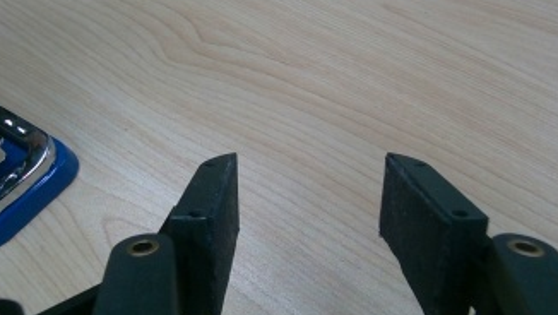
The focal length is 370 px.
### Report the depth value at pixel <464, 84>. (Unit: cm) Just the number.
21.2

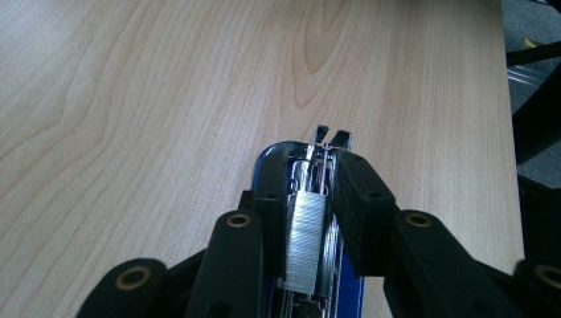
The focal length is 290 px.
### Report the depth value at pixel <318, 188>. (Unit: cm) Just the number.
9.8

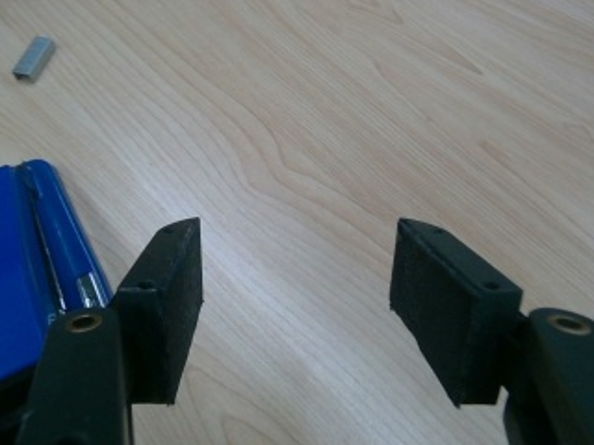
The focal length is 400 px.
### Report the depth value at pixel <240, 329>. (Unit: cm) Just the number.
19.9

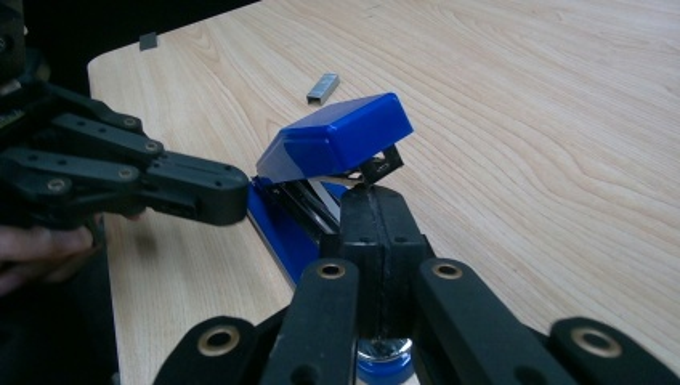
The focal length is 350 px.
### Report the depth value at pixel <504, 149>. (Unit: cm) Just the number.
21.4

